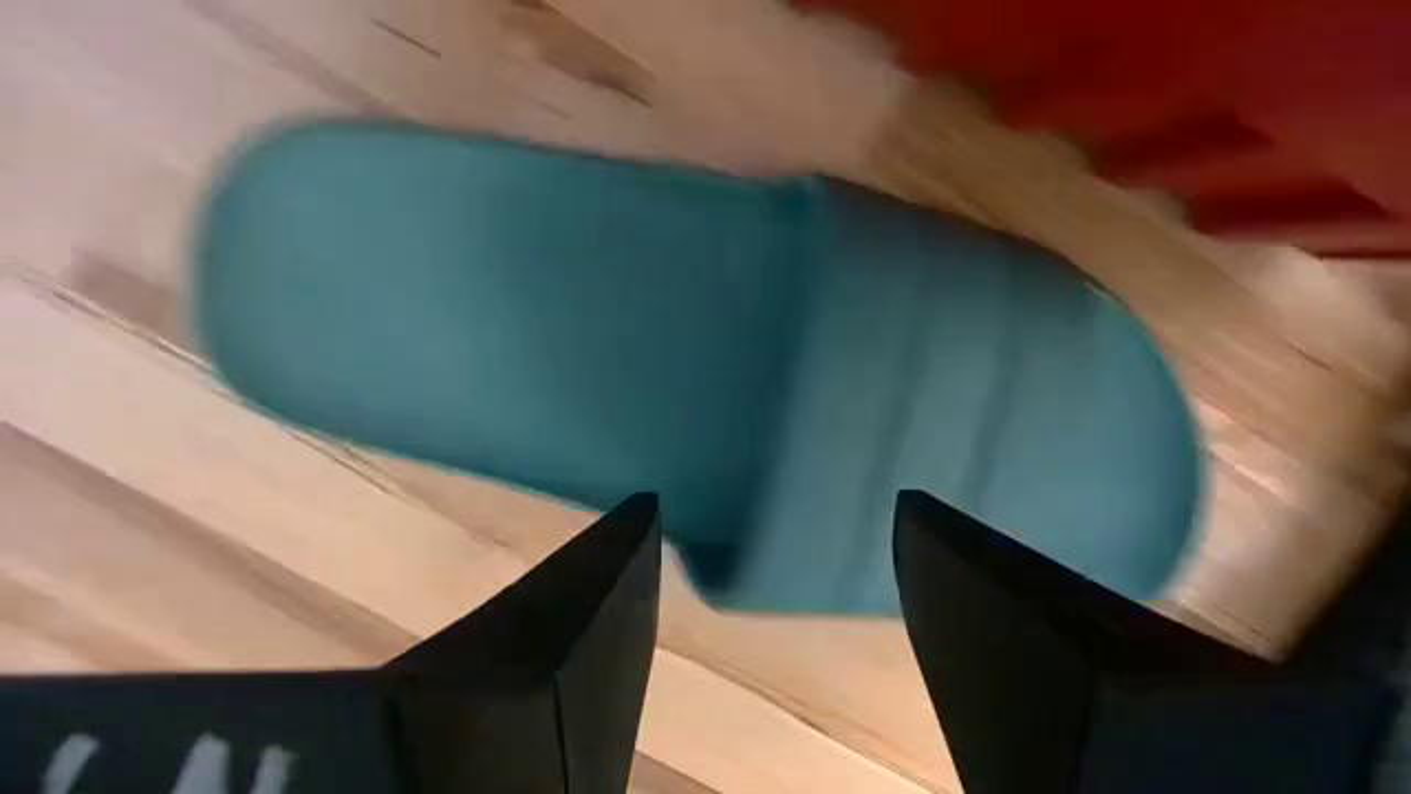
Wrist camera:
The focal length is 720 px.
| breadth of the sage green foam slide sandal at 706,378 (centimeters) | 10.5 |
| the sage green foam slide sandal at 706,378 max extent (centimeters) | 28.8 |
